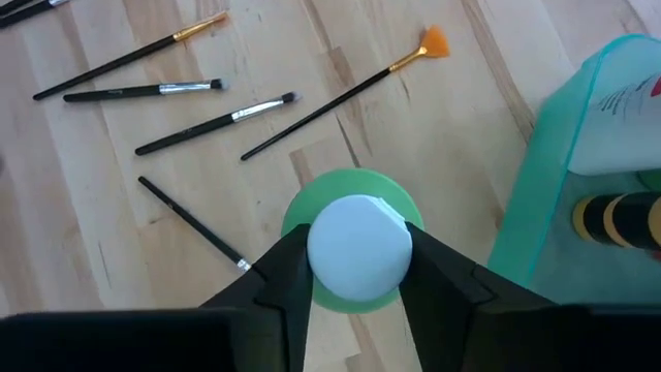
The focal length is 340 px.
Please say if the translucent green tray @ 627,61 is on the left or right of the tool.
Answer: Relative to the gripper, the translucent green tray @ 627,61 is on the right.
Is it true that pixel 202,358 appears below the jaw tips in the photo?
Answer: Yes.
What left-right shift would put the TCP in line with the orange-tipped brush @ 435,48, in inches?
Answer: Measured left/right from the fingertips, the orange-tipped brush @ 435,48 sits 2.7 inches to the right.
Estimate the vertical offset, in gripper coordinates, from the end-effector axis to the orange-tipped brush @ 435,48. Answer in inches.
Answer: For the arm to point straight at the orange-tipped brush @ 435,48, its up/down shift in the gripper's own frame is 2.5 inches up.
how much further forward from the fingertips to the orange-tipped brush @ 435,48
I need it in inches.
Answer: Along the gripper's pointing direction, the orange-tipped brush @ 435,48 lies ahead of the fingertips by 6.9 inches.
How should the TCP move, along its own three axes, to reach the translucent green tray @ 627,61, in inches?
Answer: The TCP reaches the translucent green tray @ 627,61 after a tool-frame translation of 6.0 inches to the right, 2.1 inches up and 3.9 inches forward.
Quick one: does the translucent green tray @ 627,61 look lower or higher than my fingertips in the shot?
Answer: The translucent green tray @ 627,61 is higher in the shot.
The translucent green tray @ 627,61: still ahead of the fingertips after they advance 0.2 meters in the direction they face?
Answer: no
